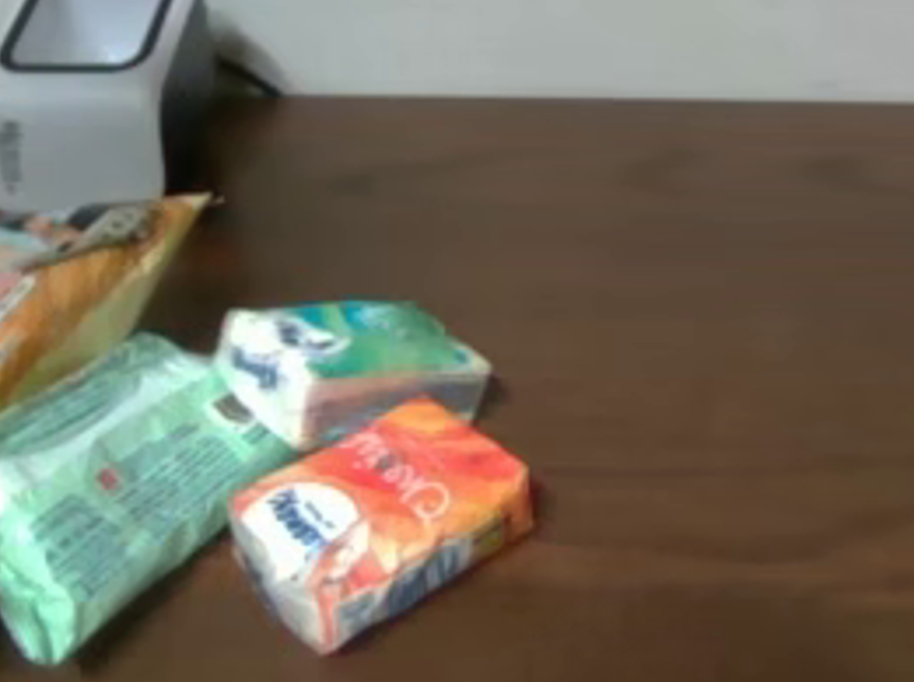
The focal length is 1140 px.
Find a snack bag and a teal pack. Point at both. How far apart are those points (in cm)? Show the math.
Snack bag: at (365, 526), depth ~ 29.6 cm
Teal pack: at (85, 487), depth ~ 30.4 cm
Offset in the image plane ~ 7.6 cm
Depth offset = 30.4 - 29.6 = 0.8 cm
Total distance = sqrt(offset in the image plane**2 + depth offset**2) = sqrt(7.6**2 + 0.8**2) = 7.6 cm
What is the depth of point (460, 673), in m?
0.291
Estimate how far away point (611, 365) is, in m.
0.402
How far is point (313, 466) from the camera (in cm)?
31.4
